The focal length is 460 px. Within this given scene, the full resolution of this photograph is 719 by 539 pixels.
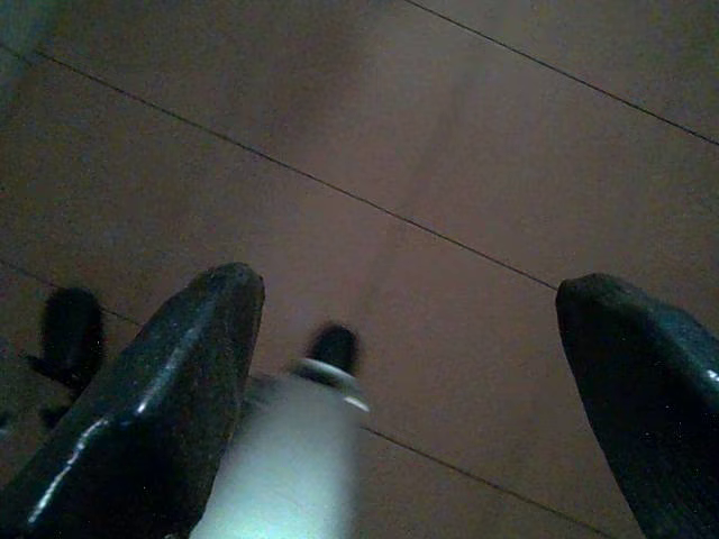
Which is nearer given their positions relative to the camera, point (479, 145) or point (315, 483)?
point (315, 483)

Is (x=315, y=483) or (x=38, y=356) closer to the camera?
(x=315, y=483)

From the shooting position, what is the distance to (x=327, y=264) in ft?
2.169

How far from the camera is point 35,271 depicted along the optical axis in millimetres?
632

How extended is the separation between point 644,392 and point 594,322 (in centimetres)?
1.7

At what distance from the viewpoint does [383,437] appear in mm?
659

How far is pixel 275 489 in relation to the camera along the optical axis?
6.47 inches

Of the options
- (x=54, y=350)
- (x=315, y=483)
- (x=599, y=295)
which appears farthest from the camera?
(x=54, y=350)

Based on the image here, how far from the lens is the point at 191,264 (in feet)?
2.120

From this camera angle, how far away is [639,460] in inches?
2.78

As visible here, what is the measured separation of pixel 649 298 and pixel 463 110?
25.68 inches

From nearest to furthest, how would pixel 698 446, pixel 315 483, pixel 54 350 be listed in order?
pixel 698 446 < pixel 315 483 < pixel 54 350

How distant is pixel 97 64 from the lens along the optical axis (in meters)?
0.641

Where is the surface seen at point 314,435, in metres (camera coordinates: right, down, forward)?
(-0.020, 0.075, 0.200)

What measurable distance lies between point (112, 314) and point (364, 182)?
40.4cm

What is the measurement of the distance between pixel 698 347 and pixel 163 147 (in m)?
0.692

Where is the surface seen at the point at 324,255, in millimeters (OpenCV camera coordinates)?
(-51, -13, 661)

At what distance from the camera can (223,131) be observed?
0.652m

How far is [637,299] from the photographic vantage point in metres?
0.076

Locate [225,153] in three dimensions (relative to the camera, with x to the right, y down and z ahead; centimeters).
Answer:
(-19.3, -16.0, 65.3)

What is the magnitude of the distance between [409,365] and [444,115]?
37.2cm

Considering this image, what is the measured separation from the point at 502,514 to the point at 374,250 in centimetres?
43.0

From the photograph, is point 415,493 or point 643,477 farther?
point 415,493
